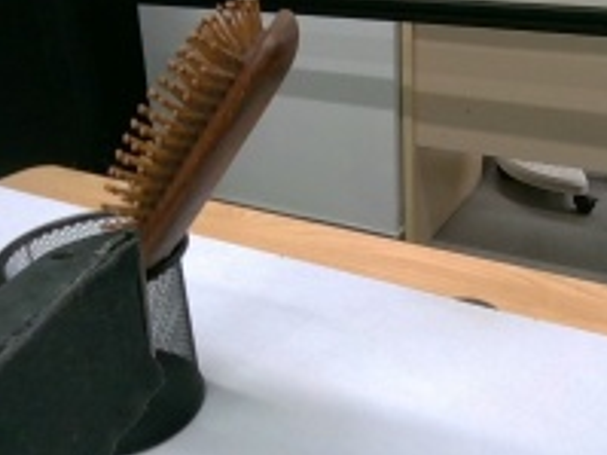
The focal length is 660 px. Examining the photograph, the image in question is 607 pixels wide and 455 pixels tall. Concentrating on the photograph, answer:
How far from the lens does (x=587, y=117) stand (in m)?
1.342

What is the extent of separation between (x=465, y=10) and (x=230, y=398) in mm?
880

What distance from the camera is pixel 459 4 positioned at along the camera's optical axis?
107.4 cm

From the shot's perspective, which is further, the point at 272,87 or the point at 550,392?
the point at 550,392

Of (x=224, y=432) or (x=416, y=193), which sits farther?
(x=416, y=193)

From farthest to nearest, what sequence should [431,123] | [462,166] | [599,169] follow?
1. [462,166]
2. [431,123]
3. [599,169]

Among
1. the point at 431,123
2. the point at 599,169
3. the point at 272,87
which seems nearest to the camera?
the point at 272,87

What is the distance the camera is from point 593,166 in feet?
4.562

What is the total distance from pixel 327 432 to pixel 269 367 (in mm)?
66

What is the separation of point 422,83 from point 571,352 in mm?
1208

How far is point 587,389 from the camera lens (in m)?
0.358

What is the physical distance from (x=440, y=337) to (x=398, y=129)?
1.192 meters

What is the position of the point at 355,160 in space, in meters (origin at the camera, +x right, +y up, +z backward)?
(0.135, 0.167, -1.646)

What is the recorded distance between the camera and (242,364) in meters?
0.409

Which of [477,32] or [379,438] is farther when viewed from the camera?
[477,32]

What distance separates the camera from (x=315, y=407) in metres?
0.368

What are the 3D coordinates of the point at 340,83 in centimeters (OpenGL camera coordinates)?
(9.3, 34.3, -158.1)

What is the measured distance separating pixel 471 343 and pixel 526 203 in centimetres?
170.3

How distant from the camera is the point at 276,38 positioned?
264mm

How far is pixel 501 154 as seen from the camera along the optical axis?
1.495 m

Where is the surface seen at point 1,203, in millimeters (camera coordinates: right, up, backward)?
(-275, 23, -655)

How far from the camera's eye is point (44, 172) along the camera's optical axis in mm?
791

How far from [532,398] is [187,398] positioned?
0.614ft
